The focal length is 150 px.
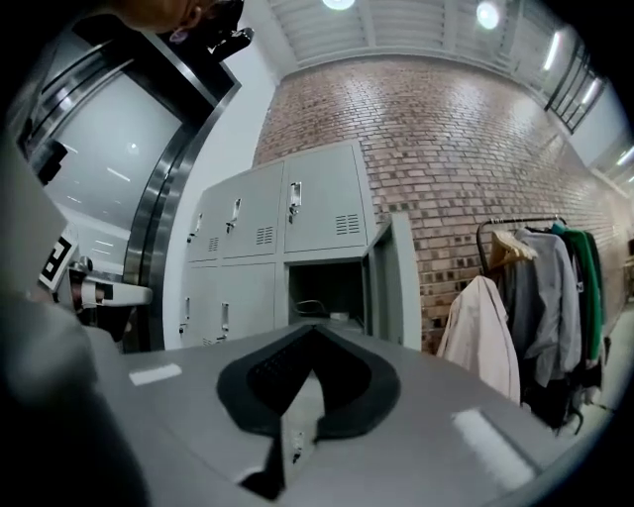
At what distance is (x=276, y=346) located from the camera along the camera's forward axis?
0.231 feet
